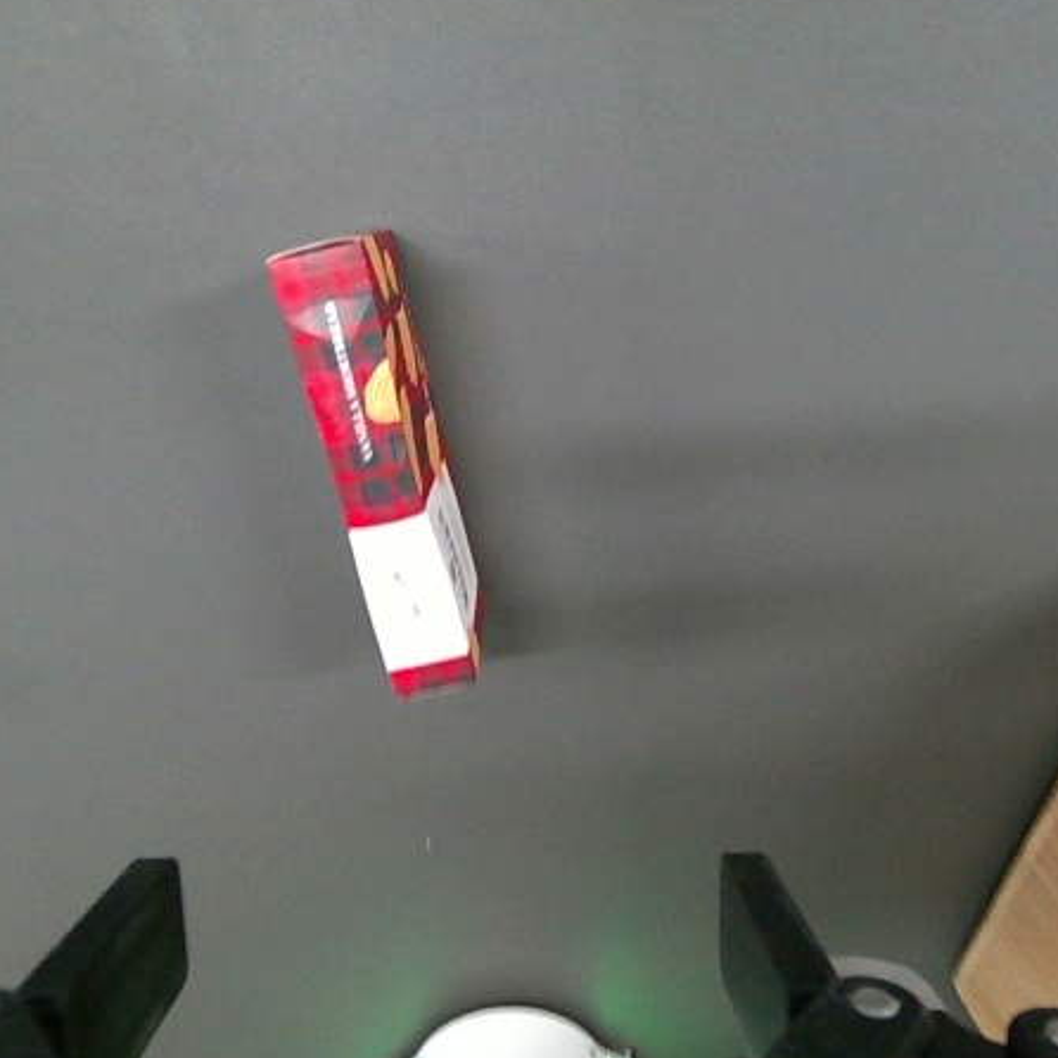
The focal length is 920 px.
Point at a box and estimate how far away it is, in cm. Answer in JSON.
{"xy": [340, 290], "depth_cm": 36.6}
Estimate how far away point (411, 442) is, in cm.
40.0
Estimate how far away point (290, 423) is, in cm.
49.4
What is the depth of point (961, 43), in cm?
43.6
